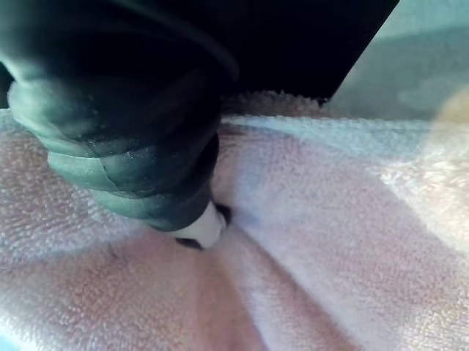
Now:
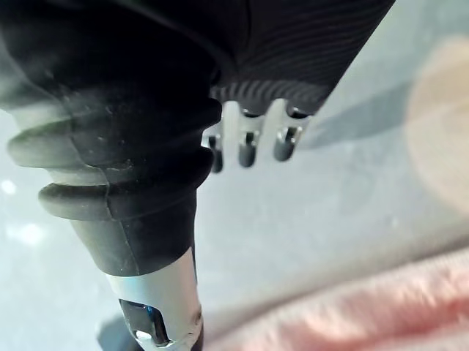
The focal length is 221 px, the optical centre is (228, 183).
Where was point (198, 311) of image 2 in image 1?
moved
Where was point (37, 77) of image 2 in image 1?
on the gripper
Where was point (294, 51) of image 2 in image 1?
on the gripper
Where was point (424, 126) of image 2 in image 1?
out of view
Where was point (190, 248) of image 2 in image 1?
on the gripper
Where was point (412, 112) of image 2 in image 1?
out of view
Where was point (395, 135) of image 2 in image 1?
out of view
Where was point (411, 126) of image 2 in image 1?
out of view
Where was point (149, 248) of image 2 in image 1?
on the gripper
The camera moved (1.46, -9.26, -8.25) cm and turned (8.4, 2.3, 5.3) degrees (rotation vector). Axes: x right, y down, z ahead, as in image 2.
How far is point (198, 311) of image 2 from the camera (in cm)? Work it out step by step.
In image 1: it moved, so can't triangulate
Estimated depth ~ 10.9 cm
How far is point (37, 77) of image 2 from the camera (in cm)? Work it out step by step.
In image 1: it moves with the camera, so can't triangulate
Estimated depth ~ 4.2 cm
